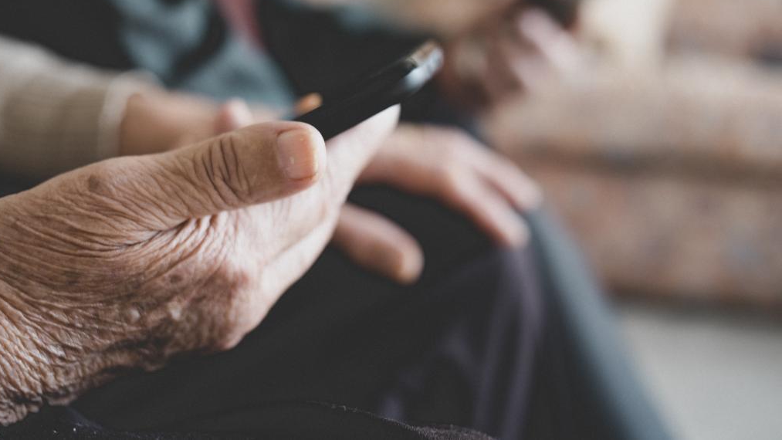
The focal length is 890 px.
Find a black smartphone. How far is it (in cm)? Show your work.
Location: (375, 91)
Endpoints: (314, 126), (442, 52)
Size in pixels = sqrt((442 - 314)^2 + (126 - 52)^2) = 148 px
True size: about 5.5 cm
Distance from the camera = focal length * true size / size in pixels = 890 * 5.5 / 148 = 33.1 cm
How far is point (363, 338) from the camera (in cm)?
46.3
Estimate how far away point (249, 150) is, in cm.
31.0
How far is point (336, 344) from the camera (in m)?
0.455
